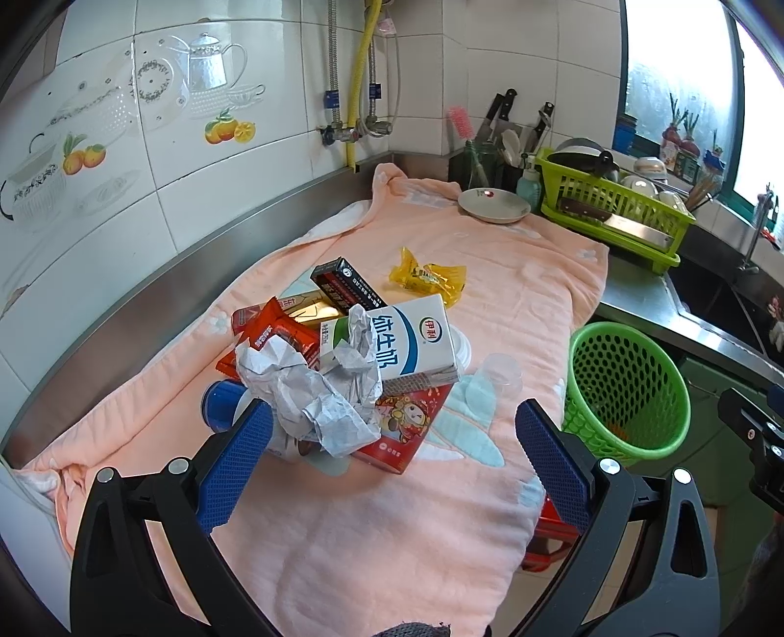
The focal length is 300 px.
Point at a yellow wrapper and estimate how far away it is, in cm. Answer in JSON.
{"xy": [426, 279], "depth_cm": 41.7}
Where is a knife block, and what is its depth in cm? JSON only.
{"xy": [490, 146], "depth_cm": 70.4}
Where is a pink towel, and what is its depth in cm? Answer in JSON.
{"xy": [372, 514], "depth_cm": 22.7}
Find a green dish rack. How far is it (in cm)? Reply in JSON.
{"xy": [612, 206], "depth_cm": 50.8}
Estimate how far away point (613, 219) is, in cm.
51.3
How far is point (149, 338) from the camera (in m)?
0.33
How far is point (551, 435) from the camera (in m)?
0.08
